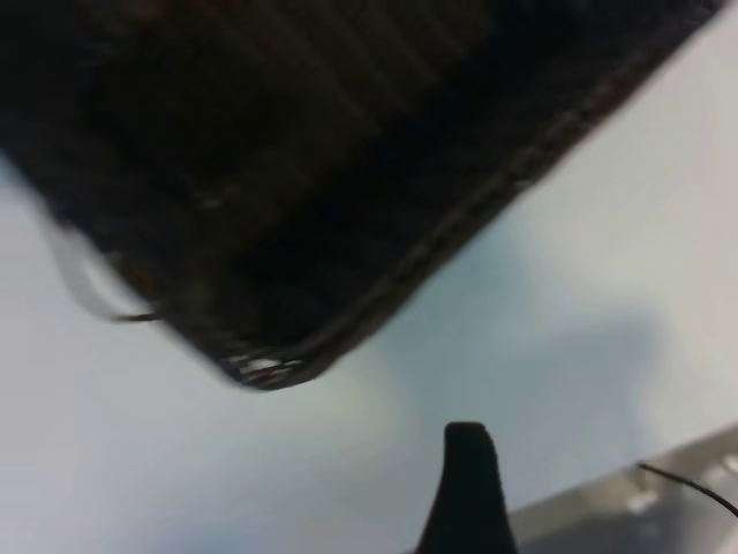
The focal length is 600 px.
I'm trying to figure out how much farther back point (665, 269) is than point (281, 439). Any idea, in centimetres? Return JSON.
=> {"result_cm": 4.8}
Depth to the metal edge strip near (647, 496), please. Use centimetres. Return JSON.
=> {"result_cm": 36.7}
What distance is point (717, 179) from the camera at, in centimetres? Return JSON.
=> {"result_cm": 36.8}
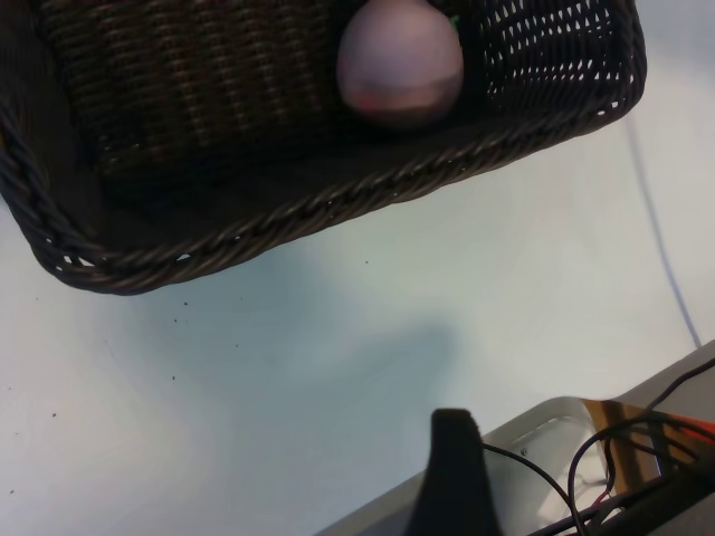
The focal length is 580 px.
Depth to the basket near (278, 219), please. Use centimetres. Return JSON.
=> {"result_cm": 24.2}
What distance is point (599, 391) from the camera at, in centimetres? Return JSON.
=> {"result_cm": 42.0}
